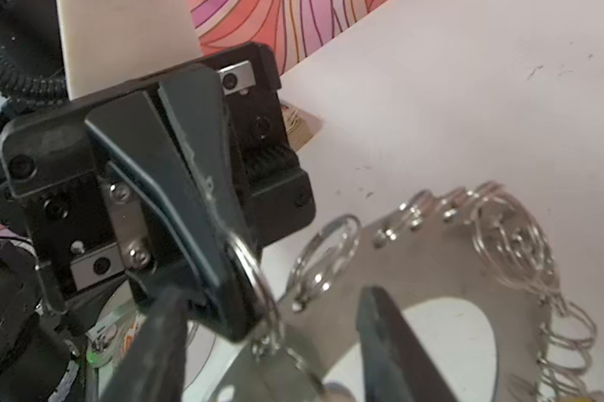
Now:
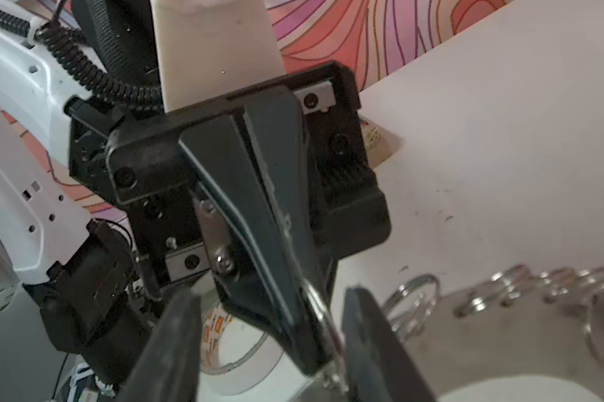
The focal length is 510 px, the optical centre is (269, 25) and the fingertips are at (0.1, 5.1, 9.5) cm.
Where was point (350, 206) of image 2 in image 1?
[273, 188]
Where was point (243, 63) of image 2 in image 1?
[158, 43]
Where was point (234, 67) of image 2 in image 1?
[148, 49]
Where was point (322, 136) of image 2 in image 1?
[242, 120]
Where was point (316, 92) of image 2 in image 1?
[235, 72]
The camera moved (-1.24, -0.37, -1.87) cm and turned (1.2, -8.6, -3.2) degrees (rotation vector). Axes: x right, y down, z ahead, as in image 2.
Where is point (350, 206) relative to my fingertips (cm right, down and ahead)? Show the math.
In image 1: (273, 188)
Lens distortion: small
With the camera's turn undone = (273, 188) rotated by (-1.2, 8.6, 3.2) degrees = (341, 204)
Disparity in x = 341 - 350 = -9 px, too small to triangulate
Depth ≈ 20.5 cm
Right of the camera ≈ 3.3 cm
Down from the camera ≈ 6.8 cm
Offset = (right, down, depth) - fingertips = (3.3, 6.8, 20.5) - (0.1, 5.1, 9.5) = (3.2, 1.7, 11.0) cm
Is that point where the fingertips would close? no
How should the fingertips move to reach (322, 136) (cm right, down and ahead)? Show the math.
In image 1: (242, 120)
Lens distortion: small
With the camera's turn undone = (242, 120) rotated by (-1.2, 8.6, 3.2) degrees = (313, 132)
Disparity in x = 313 - 322 = -9 px, too small to triangulate
Depth ≈ 22.2 cm
Right of the camera ≈ 2.3 cm
Down from the camera ≈ 4.5 cm
Offset = (right, down, depth) - fingertips = (2.3, 4.5, 22.2) - (0.1, 5.1, 9.5) = (2.2, -0.6, 12.7) cm
Is that point where the fingertips would close? no
